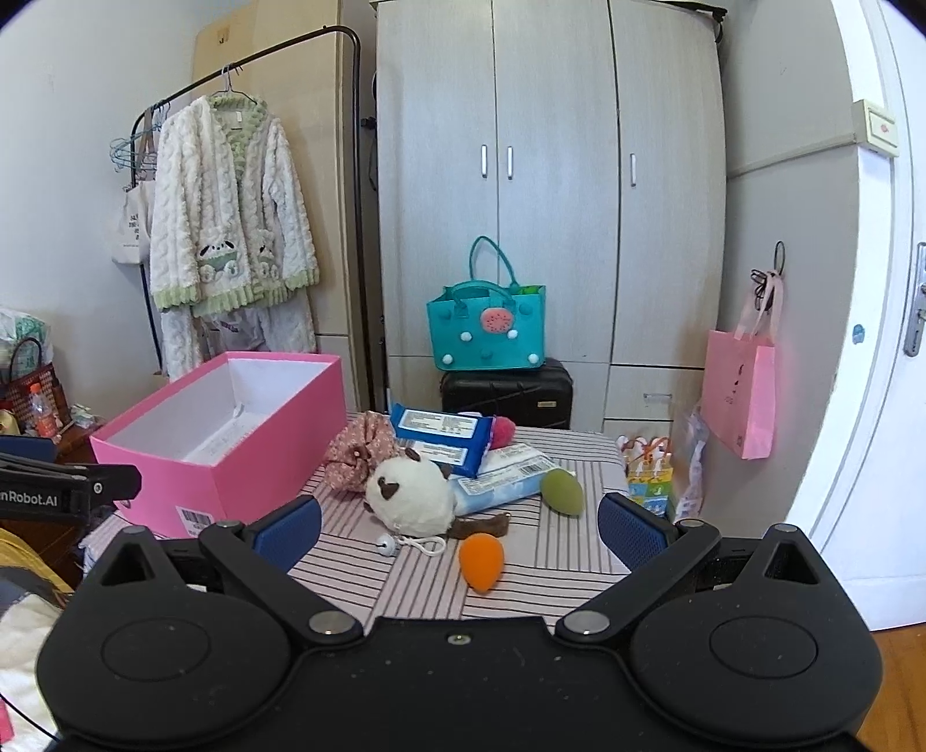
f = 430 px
### If this scene were split into depth-ordered layers for compositing, would the layer for the wardrobe at (557, 129) sit below the layer for the orange sponge at (480, 552)?
[a] yes
[b] no
[a] yes

### From the camera's view, a person staring at the white plush toy at (410, 494) hears 'look at the wardrobe at (557, 129)'. Which way do they turn, left or right?
[a] left
[b] right
[b] right

### To slide the green sponge at (564, 494) toward the white plush toy at (410, 494), which way should I push it, right or left, from the camera's view?
[a] right
[b] left
[b] left

### If the only one of the orange sponge at (480, 552) and the wardrobe at (557, 129) left unmoved is the one nearest the lens, is the orange sponge at (480, 552) left unmoved?
[a] yes
[b] no
[a] yes

